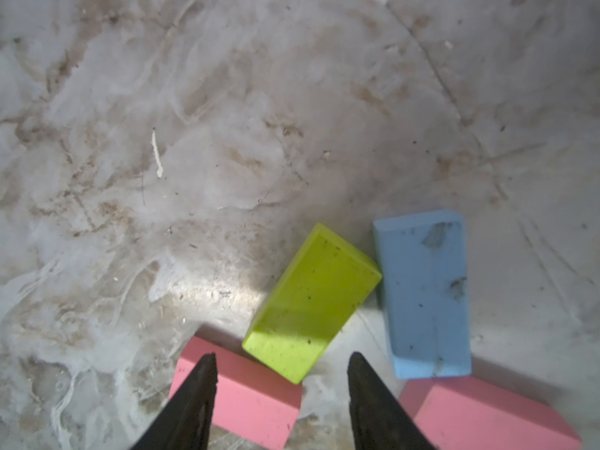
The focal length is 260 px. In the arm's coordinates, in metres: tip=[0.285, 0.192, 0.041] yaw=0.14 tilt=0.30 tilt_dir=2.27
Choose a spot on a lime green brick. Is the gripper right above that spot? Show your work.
Lime green brick: pixel (313, 301)
Where the gripper would land: (290, 341)
Offset right in the image ~ 0.010 m
Offset up in the image ~ 0.018 m
Image right, in the arm's axes = (cos(yaw), sin(yaw)) = (cos(0.14), sin(0.14)) = (0.990, 0.140)
Image up, in the arm's axes = (-sin(yaw), cos(yaw)) = (-0.140, 0.990)
Move = offset right * image right + offset up * image up = 0.010 * (0.990, 0.140) + 0.018 * (-0.140, 0.990) = (0.007, 0.019) m
Goal = tip + move = (0.285, 0.192) + (0.007, 0.019) = (0.292, 0.211) m
Length of the move = sqrt(0.007**2 + 0.019**2) = 0.02025 m
Lined up (within 0.02 m)? 0.02025 >= 0.02, so no
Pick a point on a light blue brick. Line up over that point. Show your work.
Light blue brick: pixel (423, 296)
Where the gripper would land: (290, 341)
Offset right in the image ~ 0.051 m
Offset up in the image ~ 0.023 m
Image right, in the arm's axes = (cos(yaw), sin(yaw)) = (cos(0.14), sin(0.14)) = (0.990, 0.140)
Image up, in the arm's axes = (-sin(yaw), cos(yaw)) = (-0.140, 0.990)
Move = offset right * image right + offset up * image up = 0.051 * (0.990, 0.140) + 0.023 * (-0.140, 0.990) = (0.047, 0.030) m
Goal = tip + move = (0.285, 0.192) + (0.047, 0.030) = (0.332, 0.222) m
Length of the move = sqrt(0.047**2 + 0.030**2) = 0.056 m
Lined up to begin with (within 0.02 m)? 0.056 >= 0.02, so no
